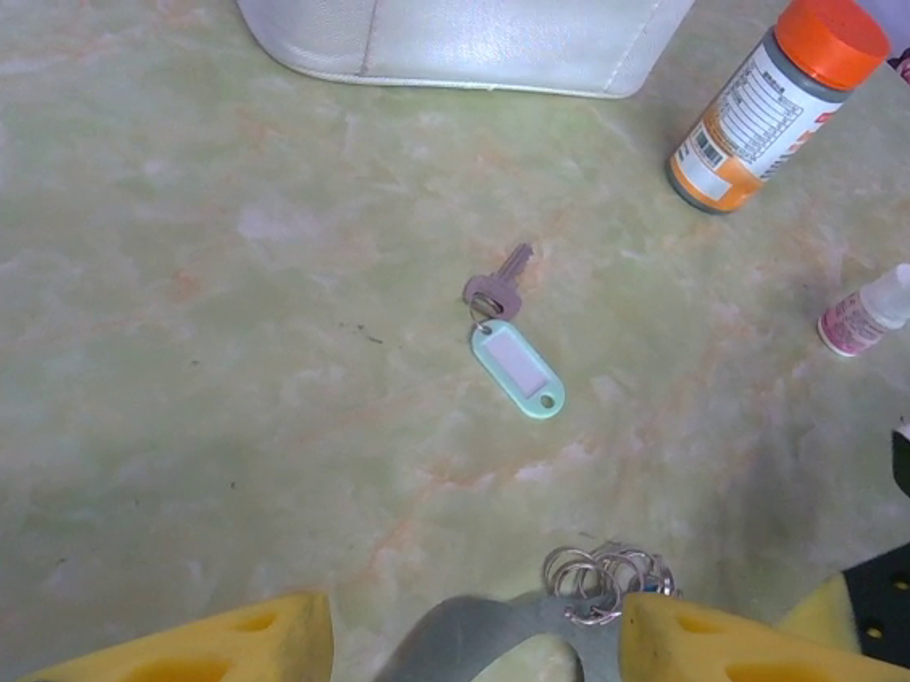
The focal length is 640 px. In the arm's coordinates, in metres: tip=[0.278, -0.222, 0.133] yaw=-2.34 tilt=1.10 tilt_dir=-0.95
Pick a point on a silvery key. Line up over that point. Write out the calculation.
Silvery key: pixel (500, 287)
Going straight down, the gripper lands at: (342, 680)
Error right in the image ≈ 0.050 m
Error up in the image ≈ 0.165 m
Image right, in the arm's axes = (cos(yaw), sin(yaw)) = (cos(-2.34), sin(-2.34)) = (-0.696, -0.718)
Image up, in the arm's axes = (-sin(yaw), cos(yaw)) = (0.718, -0.696)
Move = error right × image right + error up × image up = 0.050 × (-0.696, -0.718) + 0.165 × (0.718, -0.696) = (0.084, -0.151) m
Goal = tip + move = (0.278, -0.222) + (0.084, -0.151) = (0.362, -0.373) m
Length of the move = √(0.084² + (-0.151)²) = 0.173 m
Lined up before moving (within 0.02 m)? 0.173 ≥ 0.02, so no
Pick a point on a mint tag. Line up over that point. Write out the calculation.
Mint tag: pixel (520, 368)
Going straight down, the gripper lands at: (342, 680)
Error right in the image ≈ 0.059 m
Error up in the image ≈ 0.124 m
Image right, in the arm's axes = (cos(yaw), sin(yaw)) = (cos(-2.34), sin(-2.34)) = (-0.696, -0.718)
Image up, in the arm's axes = (-sin(yaw), cos(yaw)) = (0.718, -0.696)
Move = error right × image right + error up × image up = 0.059 × (-0.696, -0.718) + 0.124 × (0.718, -0.696) = (0.048, -0.129) m
Goal = tip + move = (0.278, -0.222) + (0.048, -0.129) = (0.326, -0.351) m
Length of the move = √(0.048² + (-0.129)²) = 0.138 m
Lined up before moving (within 0.02 m)? 0.138 ≥ 0.02, so no
